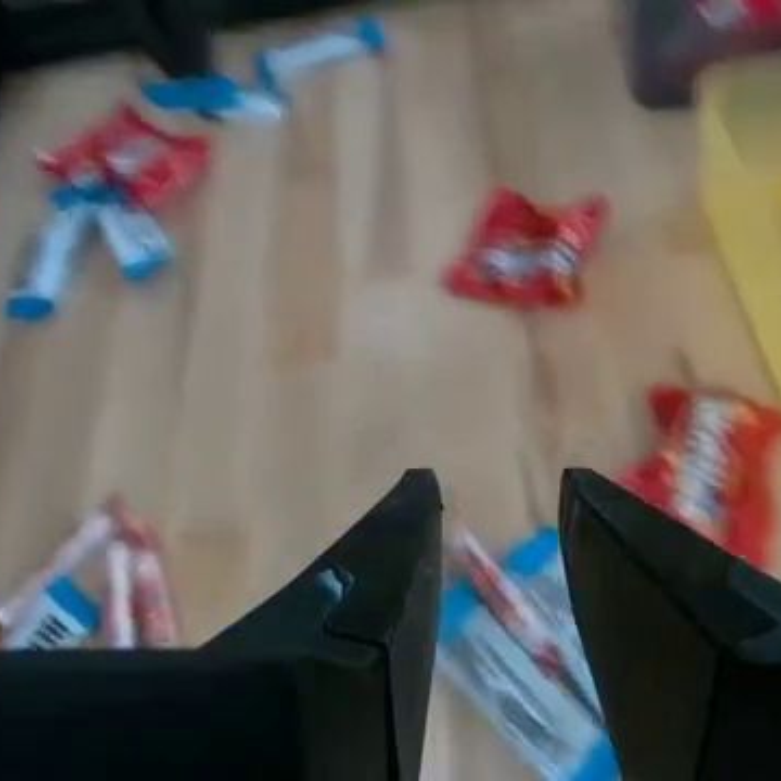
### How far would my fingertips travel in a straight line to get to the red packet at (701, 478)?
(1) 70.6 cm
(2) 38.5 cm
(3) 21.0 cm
(3) 21.0 cm

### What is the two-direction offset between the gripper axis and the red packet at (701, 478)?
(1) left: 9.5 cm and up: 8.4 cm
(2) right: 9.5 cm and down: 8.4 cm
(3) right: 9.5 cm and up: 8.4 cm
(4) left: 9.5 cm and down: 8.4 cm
(2) right: 9.5 cm and down: 8.4 cm

